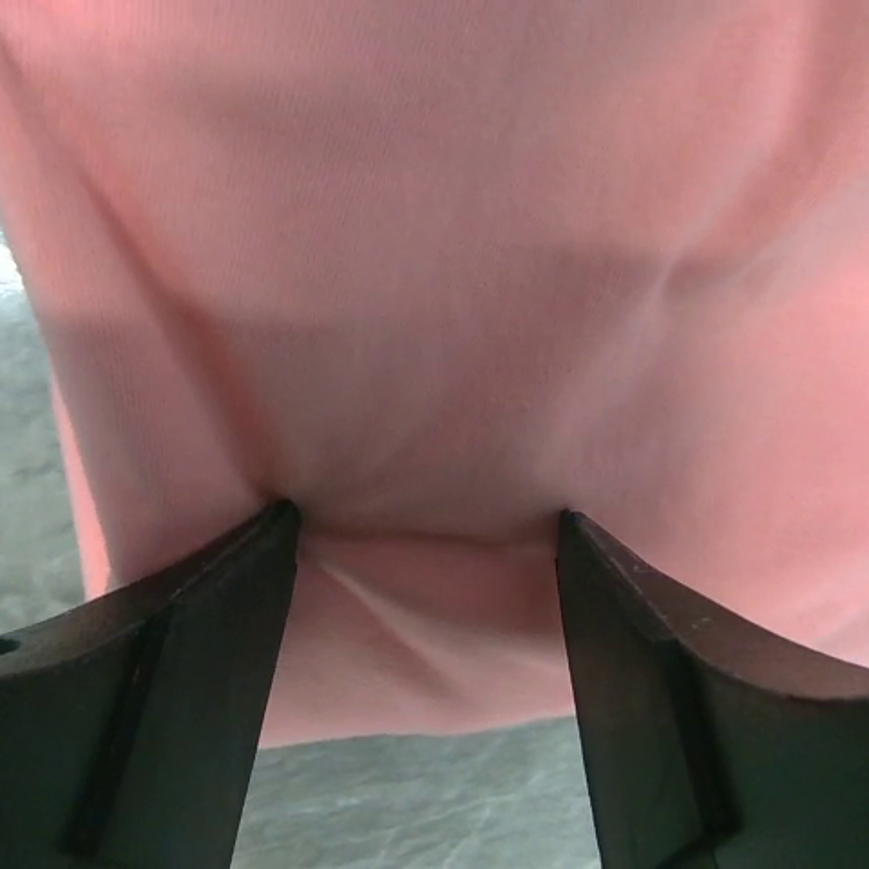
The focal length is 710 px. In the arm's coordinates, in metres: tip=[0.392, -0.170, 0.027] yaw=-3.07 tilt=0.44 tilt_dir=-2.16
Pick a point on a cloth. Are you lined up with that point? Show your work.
Cloth: at (442, 272)
Going straight down, the gripper lands at: (422, 523)
Error right in the image ~ 0.004 m
Error up in the image ~ 0.054 m
Image right, in the arm's axes = (cos(yaw), sin(yaw)) = (cos(-3.07), sin(-3.07)) = (-0.997, -0.072)
Image up, in the arm's axes = (-sin(yaw), cos(yaw)) = (0.072, -0.997)
Move = error right * image right + error up * image up = 0.004 * (-0.997, -0.072) + 0.054 * (0.072, -0.997) = (0.000, -0.054) m
Target = tip + move = (0.392, -0.170) + (0.000, -0.054) = (0.392, -0.224) m
Length of the move = sqrt(0.000**2 + (-0.054)**2) = 0.054 m
Lined up (within 0.02 m)? 0.054 >= 0.02, so no
